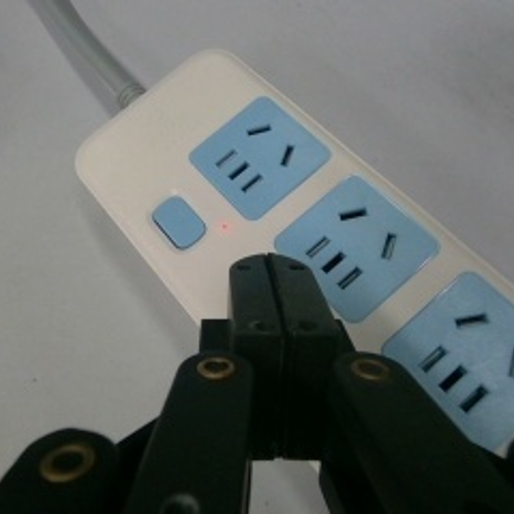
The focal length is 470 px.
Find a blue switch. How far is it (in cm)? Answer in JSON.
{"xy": [176, 217], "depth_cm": 14.7}
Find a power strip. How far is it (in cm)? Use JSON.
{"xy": [223, 178], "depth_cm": 14.8}
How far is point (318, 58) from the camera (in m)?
0.194
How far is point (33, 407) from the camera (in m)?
0.164
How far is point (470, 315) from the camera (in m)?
0.119
